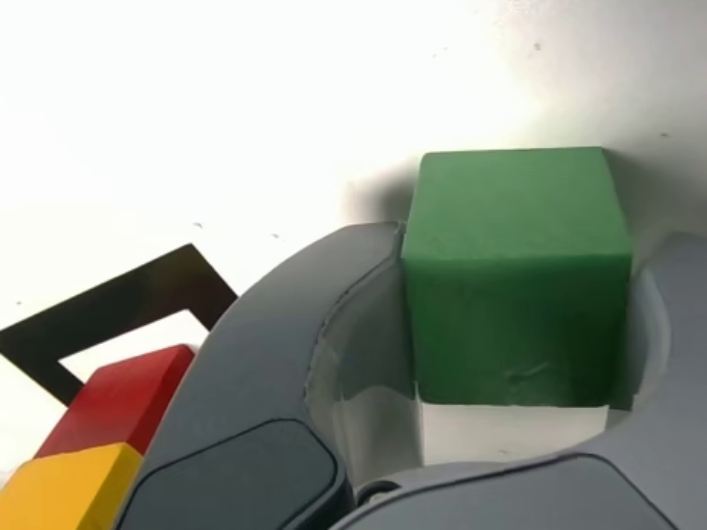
How far back from the lens is the green cube located at column 516, row 274 in meters? Roughly is fine. 0.10 meters
If you measured from the camera, would the spot at column 642, row 113 or the spot at column 484, row 272 be closer? the spot at column 484, row 272
What is the depth value of the spot at column 64, row 220 in meters? Roughly is fine. 0.17 meters
Tell me how much more distant the spot at column 553, row 45 is than the spot at column 706, row 399. [meters] Roughly is fine. 0.05 meters
The spot at column 547, row 118 is how far from the camera in meters? Roughly is fine. 0.13 meters
How much is the distance from the spot at column 553, row 45 to the green cube located at column 516, row 274 in meters? Roughly is fine. 0.05 meters
